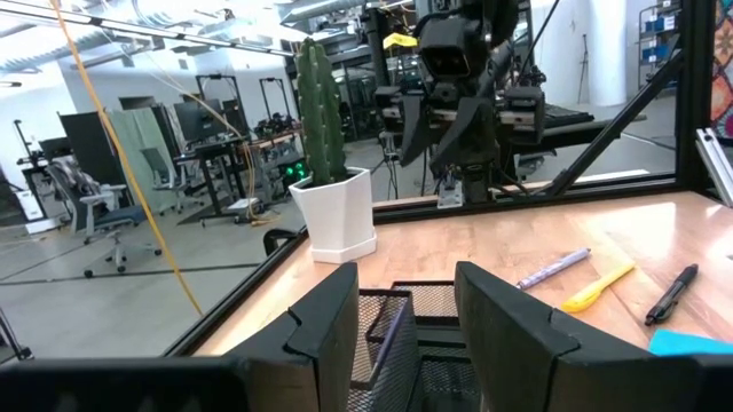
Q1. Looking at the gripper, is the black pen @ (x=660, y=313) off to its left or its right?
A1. Right.

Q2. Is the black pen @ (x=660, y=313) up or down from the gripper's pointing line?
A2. Down.

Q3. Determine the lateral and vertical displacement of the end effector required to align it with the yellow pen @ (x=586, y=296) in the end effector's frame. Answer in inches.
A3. Right 9.1 inches / down 6.9 inches.

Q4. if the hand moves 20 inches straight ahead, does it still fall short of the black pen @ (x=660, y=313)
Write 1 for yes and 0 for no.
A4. 0

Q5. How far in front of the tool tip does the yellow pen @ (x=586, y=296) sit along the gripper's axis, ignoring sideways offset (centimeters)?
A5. 25.5 centimeters.

